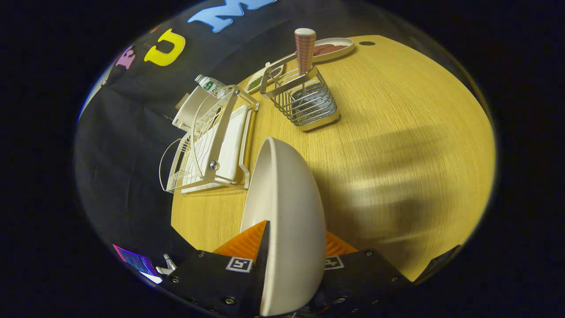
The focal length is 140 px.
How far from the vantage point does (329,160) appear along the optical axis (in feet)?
0.601

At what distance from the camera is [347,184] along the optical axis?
0.523ft

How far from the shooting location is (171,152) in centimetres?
80.0

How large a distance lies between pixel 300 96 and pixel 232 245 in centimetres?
24.8

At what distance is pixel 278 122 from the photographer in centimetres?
26.7

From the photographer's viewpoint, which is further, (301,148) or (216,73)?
(216,73)

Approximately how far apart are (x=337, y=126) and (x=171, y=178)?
0.544 metres

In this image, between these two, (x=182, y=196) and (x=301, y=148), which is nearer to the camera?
(x=301, y=148)

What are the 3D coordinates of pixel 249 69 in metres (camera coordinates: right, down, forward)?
(-0.174, -0.518, 0.522)

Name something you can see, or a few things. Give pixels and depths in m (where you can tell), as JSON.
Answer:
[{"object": "desk", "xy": [397, 145], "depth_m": 0.135}, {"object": "white dish rack", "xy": [212, 145]}, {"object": "bottle", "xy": [211, 85], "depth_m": 0.374}, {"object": "white plate", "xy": [287, 207]}, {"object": "spoon", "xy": [305, 51]}, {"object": "wire basket", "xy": [309, 104]}]

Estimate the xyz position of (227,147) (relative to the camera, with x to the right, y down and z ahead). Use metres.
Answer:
(-0.143, -0.047, 0.326)

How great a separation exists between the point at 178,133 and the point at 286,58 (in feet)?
3.559

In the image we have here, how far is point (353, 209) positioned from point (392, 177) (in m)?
0.061

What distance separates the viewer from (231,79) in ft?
1.868

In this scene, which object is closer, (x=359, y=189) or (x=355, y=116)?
(x=359, y=189)

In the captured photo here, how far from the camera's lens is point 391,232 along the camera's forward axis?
108 mm

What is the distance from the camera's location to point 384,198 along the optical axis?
12.8cm

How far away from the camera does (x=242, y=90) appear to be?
293 millimetres
